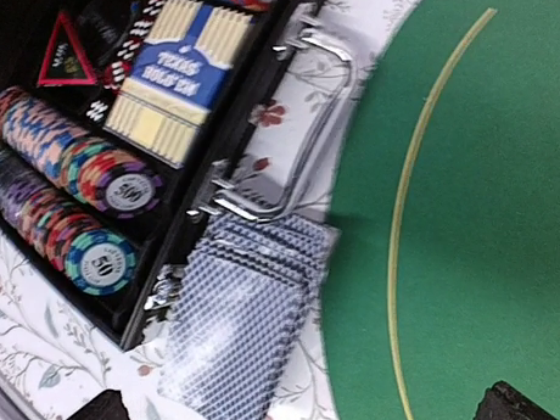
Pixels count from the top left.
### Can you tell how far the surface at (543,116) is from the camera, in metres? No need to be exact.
Its depth is about 0.18 metres.

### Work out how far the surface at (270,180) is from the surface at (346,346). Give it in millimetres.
Looks like 96 millimetres.

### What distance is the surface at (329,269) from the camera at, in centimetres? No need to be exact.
The surface at (329,269) sits about 21 centimetres away.

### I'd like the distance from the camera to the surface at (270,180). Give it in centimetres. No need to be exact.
Roughly 22 centimetres.

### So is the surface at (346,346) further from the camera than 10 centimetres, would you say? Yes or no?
yes

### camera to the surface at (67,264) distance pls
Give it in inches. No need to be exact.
The camera is 9 inches from the surface at (67,264).

